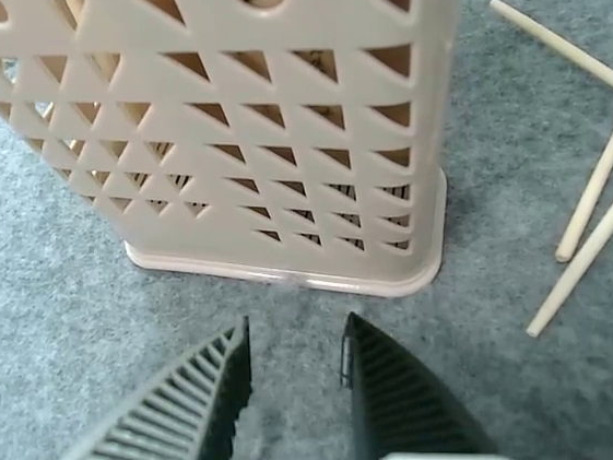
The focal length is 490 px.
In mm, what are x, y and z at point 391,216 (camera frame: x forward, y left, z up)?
(154, -27, 4)

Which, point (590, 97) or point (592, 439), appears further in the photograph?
point (590, 97)

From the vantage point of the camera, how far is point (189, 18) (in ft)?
0.346

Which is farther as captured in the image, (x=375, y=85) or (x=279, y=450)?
(x=279, y=450)

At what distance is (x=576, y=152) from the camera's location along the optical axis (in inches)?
8.47

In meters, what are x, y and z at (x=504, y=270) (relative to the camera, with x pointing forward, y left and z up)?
(0.193, -0.077, -0.016)

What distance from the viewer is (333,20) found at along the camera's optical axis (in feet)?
0.325

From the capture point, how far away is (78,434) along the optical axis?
19.0 centimetres

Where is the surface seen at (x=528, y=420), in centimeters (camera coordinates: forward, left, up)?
(16.3, -7.3, -6.3)

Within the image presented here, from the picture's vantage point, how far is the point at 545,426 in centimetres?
16.1

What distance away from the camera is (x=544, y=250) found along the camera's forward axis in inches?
7.64

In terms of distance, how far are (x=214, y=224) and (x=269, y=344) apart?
53 mm

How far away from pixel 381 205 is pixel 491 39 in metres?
0.162

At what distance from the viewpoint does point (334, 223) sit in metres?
0.164

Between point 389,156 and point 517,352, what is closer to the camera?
point 389,156

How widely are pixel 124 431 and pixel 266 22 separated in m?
0.083

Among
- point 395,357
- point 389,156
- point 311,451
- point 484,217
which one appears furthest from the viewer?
point 484,217

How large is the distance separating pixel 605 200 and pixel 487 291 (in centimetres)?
6.3

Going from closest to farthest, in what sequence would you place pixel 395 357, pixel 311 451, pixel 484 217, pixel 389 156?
pixel 395 357 → pixel 389 156 → pixel 311 451 → pixel 484 217

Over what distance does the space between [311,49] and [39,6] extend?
0.062 metres

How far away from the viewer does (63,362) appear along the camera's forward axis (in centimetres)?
20.9

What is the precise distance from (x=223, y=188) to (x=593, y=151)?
0.160 metres

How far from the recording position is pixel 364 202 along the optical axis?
0.150m
